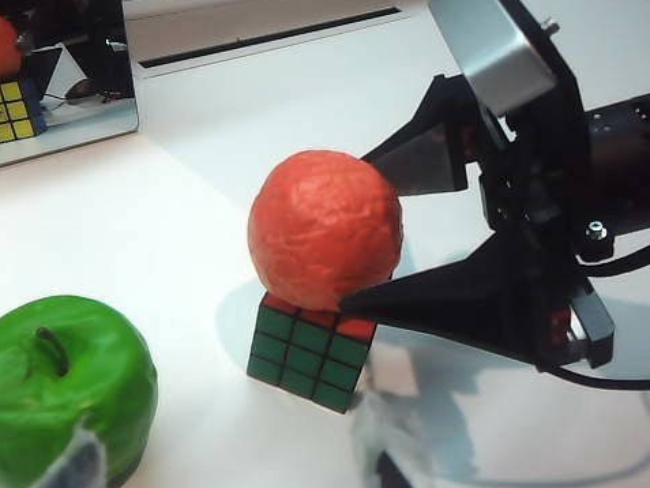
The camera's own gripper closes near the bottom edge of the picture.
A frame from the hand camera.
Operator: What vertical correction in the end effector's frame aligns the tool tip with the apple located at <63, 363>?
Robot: The up/down move of the end effector in its own frame that lines it up with the apple located at <63, 363> is 9 cm down.
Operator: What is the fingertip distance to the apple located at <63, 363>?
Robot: Roughly 18 cm.
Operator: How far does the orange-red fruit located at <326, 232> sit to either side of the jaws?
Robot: My estimate is 2 cm to the right.
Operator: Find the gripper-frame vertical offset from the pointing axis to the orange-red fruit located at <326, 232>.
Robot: Move 5 cm down.
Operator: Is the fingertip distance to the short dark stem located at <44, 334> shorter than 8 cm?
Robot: No
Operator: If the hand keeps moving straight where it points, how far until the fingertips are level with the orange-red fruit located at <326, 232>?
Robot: Something like 16 cm.
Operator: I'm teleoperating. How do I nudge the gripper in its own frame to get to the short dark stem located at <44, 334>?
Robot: The gripper should go 9 cm to the left, 8 cm down and 12 cm forward.
